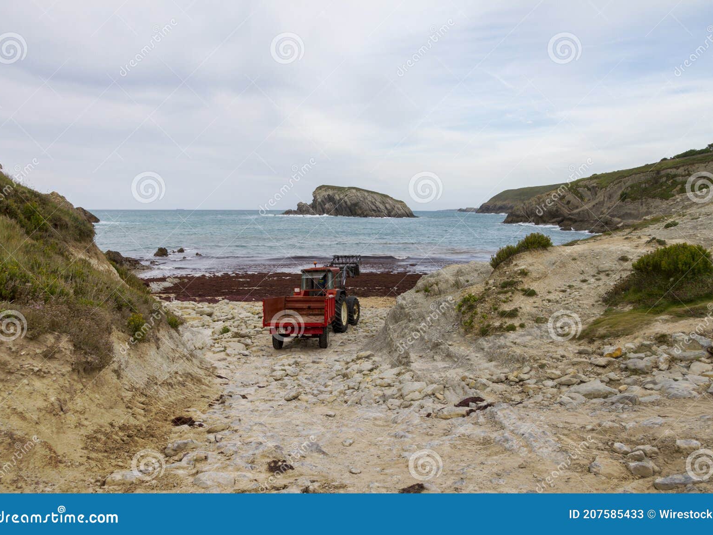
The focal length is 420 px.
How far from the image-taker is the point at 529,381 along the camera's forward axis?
830 cm

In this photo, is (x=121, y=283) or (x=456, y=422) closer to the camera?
(x=456, y=422)

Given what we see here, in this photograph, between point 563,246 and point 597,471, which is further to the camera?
point 563,246

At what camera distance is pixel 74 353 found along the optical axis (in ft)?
22.9

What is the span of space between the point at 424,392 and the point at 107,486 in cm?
596

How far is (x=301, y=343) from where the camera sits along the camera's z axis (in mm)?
15618

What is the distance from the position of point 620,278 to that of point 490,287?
336cm

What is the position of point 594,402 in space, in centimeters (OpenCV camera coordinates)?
(396, 224, 701)

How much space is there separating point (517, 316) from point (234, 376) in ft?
25.7

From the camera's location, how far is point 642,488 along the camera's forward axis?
181 inches

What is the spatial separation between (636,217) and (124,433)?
69.8 m

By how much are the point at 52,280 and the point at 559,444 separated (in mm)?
9344

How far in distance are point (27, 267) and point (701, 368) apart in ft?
40.9

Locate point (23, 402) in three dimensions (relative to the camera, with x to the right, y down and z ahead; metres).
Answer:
(-4.56, 1.85, 5.78)

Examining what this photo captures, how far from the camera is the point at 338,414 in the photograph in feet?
28.9

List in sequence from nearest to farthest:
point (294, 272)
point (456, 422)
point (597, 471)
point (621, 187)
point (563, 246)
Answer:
point (597, 471), point (456, 422), point (563, 246), point (294, 272), point (621, 187)

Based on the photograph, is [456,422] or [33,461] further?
[456,422]

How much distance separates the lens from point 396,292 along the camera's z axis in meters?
28.1

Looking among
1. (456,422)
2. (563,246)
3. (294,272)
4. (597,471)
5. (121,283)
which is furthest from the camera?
(294,272)

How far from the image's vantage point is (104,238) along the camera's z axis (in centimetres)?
6809

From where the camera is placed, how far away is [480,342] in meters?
10.6

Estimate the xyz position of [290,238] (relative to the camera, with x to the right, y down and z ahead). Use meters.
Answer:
(-11.16, -4.86, 71.82)

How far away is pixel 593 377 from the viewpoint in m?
7.81
